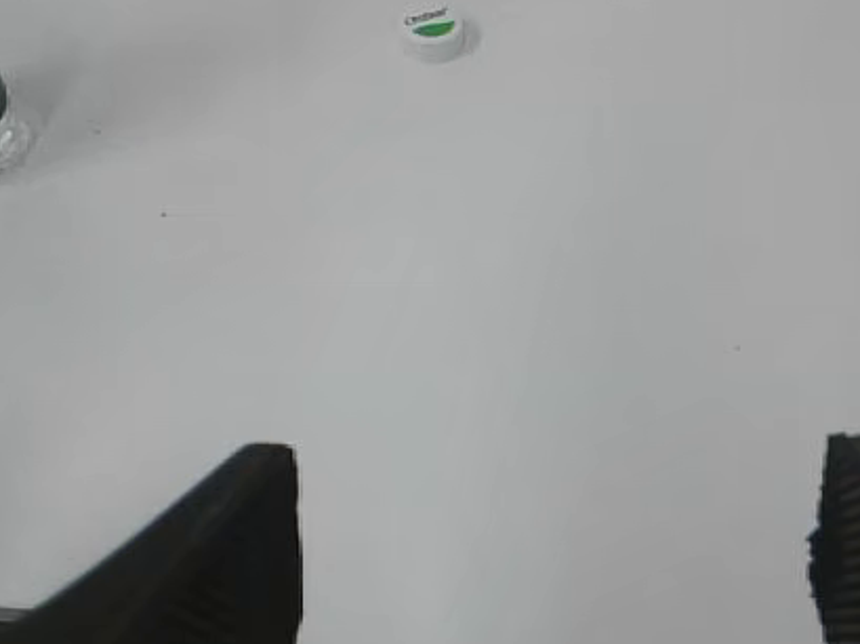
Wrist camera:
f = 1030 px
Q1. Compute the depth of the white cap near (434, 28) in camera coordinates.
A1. 49.7 cm

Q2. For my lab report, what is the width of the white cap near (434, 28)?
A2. 2.9 cm

